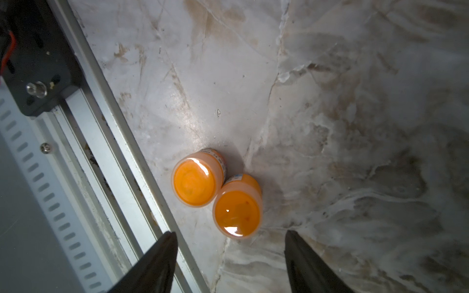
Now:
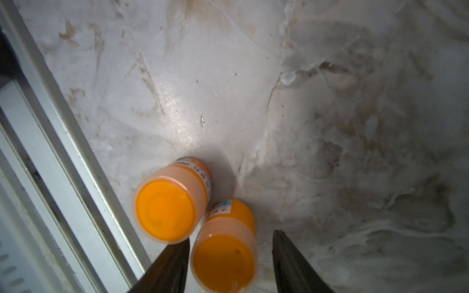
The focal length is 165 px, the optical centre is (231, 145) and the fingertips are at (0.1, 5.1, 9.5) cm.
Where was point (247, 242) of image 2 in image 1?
[254, 197]
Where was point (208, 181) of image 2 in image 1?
[224, 166]
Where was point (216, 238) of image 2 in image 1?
[231, 193]
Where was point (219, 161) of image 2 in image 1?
[232, 143]
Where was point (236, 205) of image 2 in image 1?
[245, 177]
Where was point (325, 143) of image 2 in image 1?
[314, 126]
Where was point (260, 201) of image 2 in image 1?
[265, 175]
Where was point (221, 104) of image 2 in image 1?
[232, 99]
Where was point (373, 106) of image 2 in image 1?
[352, 95]
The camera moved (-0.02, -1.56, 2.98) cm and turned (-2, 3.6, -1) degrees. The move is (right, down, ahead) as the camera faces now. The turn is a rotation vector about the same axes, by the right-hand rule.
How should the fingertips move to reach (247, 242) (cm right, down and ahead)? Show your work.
Same point in image 1: (254, 197)
Lens distortion: small
Corrected for the turn = (254, 197) rotated by (2, -3.6, 1) degrees = (242, 191)
Shift in y = 191 − 242 = -51 px
Pixels from centre = 191 − 145 = 46 px
Depth = (focal length × move down − pixels from centre × move ahead) / shift = (165 × (-1.56) − 46 × 2.98) / (-51) = (-257.4 − 137.08) / (-51) = -394.48 / (-51) = 7.7 cm
Right of the camera ≈ 0.8 cm
Down from the camera ≈ 4.2 cm
Offset = (right, down, depth) − fingertips = (0.8, 4.2, 7.7) − (0.1, 5.1, 9.5) = (0.7, -0.9, -1.8) cm
Between the fingers? maybe
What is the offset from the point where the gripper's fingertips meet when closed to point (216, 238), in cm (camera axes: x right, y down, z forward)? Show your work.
Same point in image 1: (231, 193)
Lens distortion: small
Corrected for the turn = (231, 193) rotated by (2, -3.6, 1) degrees = (220, 187)
Shift in y = 187 − 238 = -51 px
Pixels from centre = 187 − 145 = 42 px
Depth = (focal length × move down − pixels from centre × move ahead) / shift = (165 × (-1.56) − 42 × 2.98) / (-51) = (-257.4 − 125.16) / (-51) = -382.56 / (-51) = 7.5 cm
Right of the camera ≈ -0.7 cm
Down from the camera ≈ 3.9 cm
Offset = (right, down, depth) − fingertips = (-0.7, 3.9, 7.5) − (0.1, 5.1, 9.5) = (-0.8, -1.2, -2.0) cm
Between the fingers? no
